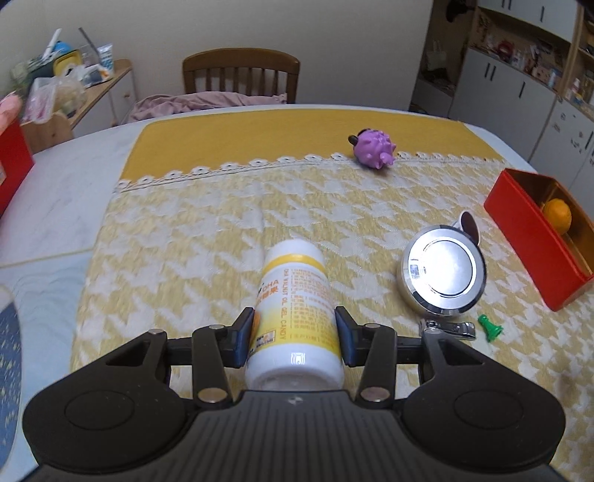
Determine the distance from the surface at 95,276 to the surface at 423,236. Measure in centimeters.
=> 28.5 cm
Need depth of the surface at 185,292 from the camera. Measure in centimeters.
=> 20.3 cm
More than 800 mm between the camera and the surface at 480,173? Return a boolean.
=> false
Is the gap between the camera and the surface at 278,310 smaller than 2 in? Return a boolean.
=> false
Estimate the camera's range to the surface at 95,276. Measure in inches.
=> 8.0 in
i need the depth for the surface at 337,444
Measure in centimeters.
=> 4.5 cm
